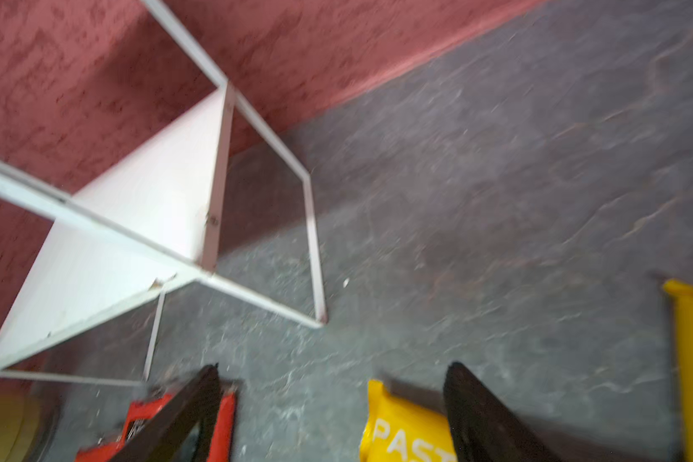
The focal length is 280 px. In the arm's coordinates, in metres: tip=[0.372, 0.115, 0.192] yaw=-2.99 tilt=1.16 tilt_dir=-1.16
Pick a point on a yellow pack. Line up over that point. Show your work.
Yellow pack: pixel (407, 444)
Spot straight below the gripper: (443, 411)
Gap right in the picture ≈ -0.022 m
Gap up in the picture ≈ -0.019 m
Picture right, in the arm's axes = (cos(yaw), sin(yaw)) = (cos(-2.99), sin(-2.99)) = (-0.989, -0.151)
Picture up, in the arm's axes = (-sin(yaw), cos(yaw)) = (0.151, -0.989)
Move = gap right · picture right + gap up · picture up = -0.022 · (-0.989, -0.151) + (-0.019) · (0.151, -0.989) = (0.019, 0.022) m
Goal = tip + move = (0.372, 0.115) + (0.019, 0.022) = (0.391, 0.137) m
Length of the move = √(0.019² + 0.022²) = 0.029 m
Lined up already (within 0.02 m)? 0.029 ≥ 0.02, so no
